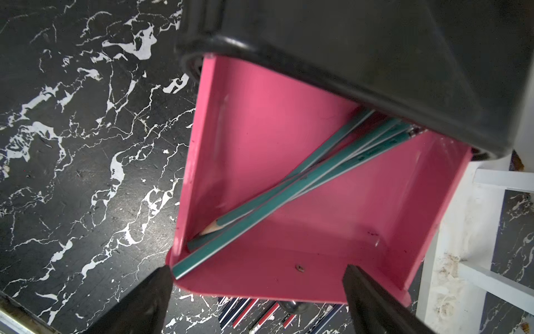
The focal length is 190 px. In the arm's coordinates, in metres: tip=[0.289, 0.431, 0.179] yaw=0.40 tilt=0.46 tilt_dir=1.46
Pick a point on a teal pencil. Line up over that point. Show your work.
Teal pencil: pixel (325, 167)
Where the gripper would land: (246, 239)
Gap right in the image ≈ 0.049 m
Gap up in the image ≈ 0.050 m
Image right, in the arm's axes = (cos(yaw), sin(yaw)) = (cos(0.40), sin(0.40)) = (0.921, 0.389)
Image up, in the arm's axes = (-sin(yaw), cos(yaw)) = (-0.389, 0.921)
Move = gap right × image right + gap up × image up = 0.049 × (0.921, 0.389) + 0.050 × (-0.389, 0.921) = (0.026, 0.065) m
Target = tip + move = (0.289, 0.431) + (0.026, 0.065) = (0.315, 0.496) m
Length of the move = √(0.026² + 0.065²) = 0.070 m
Lined up before moving (within 0.02 m)? 0.070 ≥ 0.02, so no
